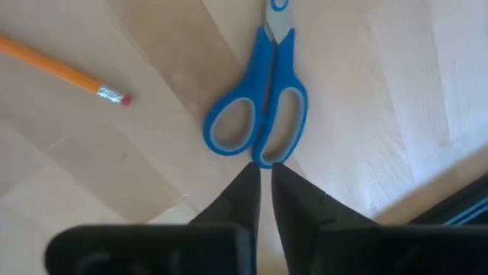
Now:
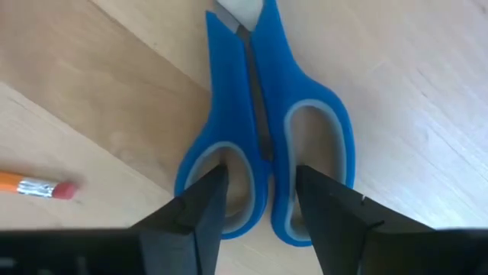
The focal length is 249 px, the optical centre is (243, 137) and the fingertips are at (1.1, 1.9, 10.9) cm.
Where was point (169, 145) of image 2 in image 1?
[206, 89]
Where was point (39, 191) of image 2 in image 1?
[110, 96]
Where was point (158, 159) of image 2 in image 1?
[197, 96]
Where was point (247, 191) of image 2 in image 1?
[243, 129]
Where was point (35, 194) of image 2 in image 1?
[106, 97]
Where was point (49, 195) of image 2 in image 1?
[117, 101]
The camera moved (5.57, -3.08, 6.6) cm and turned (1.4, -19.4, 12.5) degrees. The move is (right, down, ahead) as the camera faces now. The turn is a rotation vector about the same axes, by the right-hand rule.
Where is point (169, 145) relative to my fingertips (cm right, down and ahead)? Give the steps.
Same point in image 1: (206, 89)
Lens distortion: small
Corrected for the turn = (206, 89) rotated by (-1.4, 19.4, -12.5) degrees = (282, 95)
Shift in x = 282 - 169 = 113 px
Pixels from centre = 282 - 243 = 39 px
Depth = (focal length * move right - pixels from centre * move ahead) / shift = (249 * 5.57 - 39 * 6.6) / 113 = (1386.93 - 257.4) / 113 = 1129.53 / 113 = 10.0 cm
Right of the camera = (x - centre x) * depth / focal length = (169 - 243) * 10.0 / 249 = -3.0 cm
Down from the camera = (y - centre y) * depth / focal length = (145 - 137) * 10.0 / 249 = 0.3 cm
From the fingertips = (right, down, depth) - fingertips = (-3.0, 0.3, 10.0) - (1.1, 1.9, 10.9) = (-4.1, -1.6, -0.9) cm
Between the fingers? maybe
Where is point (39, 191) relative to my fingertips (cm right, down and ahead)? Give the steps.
Same point in image 1: (110, 96)
Lens distortion: small
Corrected for the turn = (110, 96) rotated by (-1.4, 19.4, -12.5) degrees = (200, 124)
Shift in x = 200 - 39 = 161 px
Pixels from centre = 200 - 243 = -43 px
Depth = (focal length * move right - pixels from centre * move ahead) / shift = (249 * 5.57 - (-43) * 6.6) / 161 = (1386.93 - (-283.8)) / 161 = 1670.73 / 161 = 10.4 cm
Right of the camera = (x - centre x) * depth / focal length = (39 - 243) * 10.4 / 249 = -8.5 cm
Down from the camera = (y - centre y) * depth / focal length = (191 - 137) * 10.4 / 249 = 2.3 cm
From the fingertips = (right, down, depth) - fingertips = (-8.5, 2.3, 10.4) - (1.1, 1.9, 10.9) = (-9.6, 0.4, -0.5) cm
Between the fingers? no
